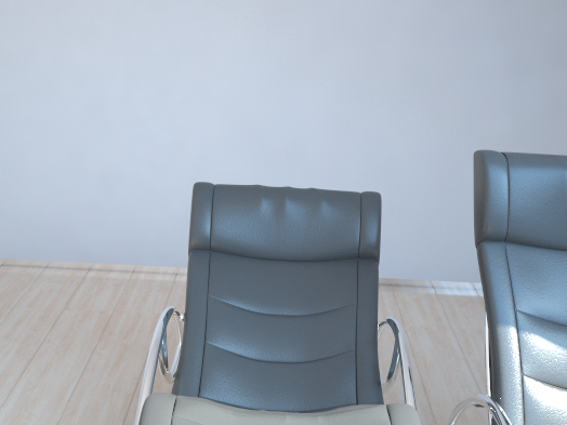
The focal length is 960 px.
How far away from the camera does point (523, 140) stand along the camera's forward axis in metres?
5.41

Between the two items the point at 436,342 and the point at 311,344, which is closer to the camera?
the point at 311,344

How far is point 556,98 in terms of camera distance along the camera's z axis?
5349 millimetres

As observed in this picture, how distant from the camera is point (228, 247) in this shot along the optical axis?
3.63 m

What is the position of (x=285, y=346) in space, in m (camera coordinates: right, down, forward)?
(0.01, 0.46, 3.37)

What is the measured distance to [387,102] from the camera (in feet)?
17.6

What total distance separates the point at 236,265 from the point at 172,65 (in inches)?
80.2

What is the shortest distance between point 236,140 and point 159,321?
2.46 meters

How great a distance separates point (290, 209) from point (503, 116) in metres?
2.16

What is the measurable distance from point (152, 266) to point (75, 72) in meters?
1.19

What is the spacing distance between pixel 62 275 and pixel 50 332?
85 centimetres

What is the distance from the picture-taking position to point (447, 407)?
4117 mm

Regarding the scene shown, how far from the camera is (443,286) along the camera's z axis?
18.5 feet

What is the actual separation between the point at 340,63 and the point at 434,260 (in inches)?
50.3

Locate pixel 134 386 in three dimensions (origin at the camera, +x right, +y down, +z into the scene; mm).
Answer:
(-630, 738, 4161)

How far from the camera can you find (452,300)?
5.44m

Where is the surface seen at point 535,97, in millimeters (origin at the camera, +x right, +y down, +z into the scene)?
(1423, -648, 5346)

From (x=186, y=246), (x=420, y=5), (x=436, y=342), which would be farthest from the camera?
(x=186, y=246)

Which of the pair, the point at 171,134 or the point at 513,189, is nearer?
the point at 513,189

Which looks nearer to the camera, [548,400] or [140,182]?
[548,400]

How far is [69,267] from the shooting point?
5.61m

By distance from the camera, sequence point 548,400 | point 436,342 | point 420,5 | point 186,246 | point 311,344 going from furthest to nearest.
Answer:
point 186,246 > point 420,5 > point 436,342 > point 311,344 > point 548,400

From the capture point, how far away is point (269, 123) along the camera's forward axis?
5394 millimetres
